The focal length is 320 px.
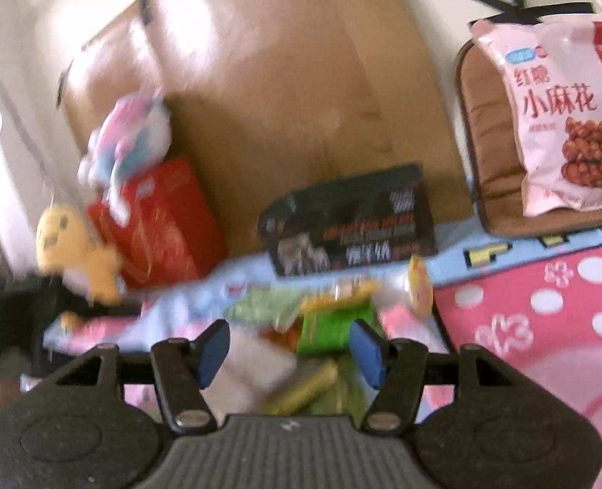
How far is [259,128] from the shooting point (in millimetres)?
459

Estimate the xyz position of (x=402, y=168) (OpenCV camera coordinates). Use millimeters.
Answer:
(134, -99, 404)

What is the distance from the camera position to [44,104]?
58.2 centimetres

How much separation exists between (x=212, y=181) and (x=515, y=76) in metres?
0.475

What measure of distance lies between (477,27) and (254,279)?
42.0 cm

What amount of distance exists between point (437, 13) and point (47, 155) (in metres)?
0.911

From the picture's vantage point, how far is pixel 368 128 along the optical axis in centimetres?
41.1

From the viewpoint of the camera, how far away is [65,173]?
0.661 m

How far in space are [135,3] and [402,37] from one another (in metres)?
0.468

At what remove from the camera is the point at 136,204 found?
45.4 cm

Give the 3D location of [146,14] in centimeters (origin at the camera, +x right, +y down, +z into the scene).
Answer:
(-26.6, -40.9, 41.4)

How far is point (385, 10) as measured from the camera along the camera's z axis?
0.319 m

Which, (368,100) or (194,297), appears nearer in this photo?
(368,100)

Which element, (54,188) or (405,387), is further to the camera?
(54,188)

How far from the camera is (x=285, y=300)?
0.298m

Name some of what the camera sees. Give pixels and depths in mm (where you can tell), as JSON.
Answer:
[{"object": "yellow plush", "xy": [72, 249], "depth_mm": 436}, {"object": "cardboard sheet", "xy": [297, 102], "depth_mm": 421}, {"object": "green packet", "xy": [331, 329], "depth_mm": 220}, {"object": "brown cushion", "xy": [487, 154], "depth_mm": 365}, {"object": "pink snack bag", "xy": [574, 115]}, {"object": "black box", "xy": [349, 232], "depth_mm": 340}]

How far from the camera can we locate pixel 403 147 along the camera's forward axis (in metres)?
0.412
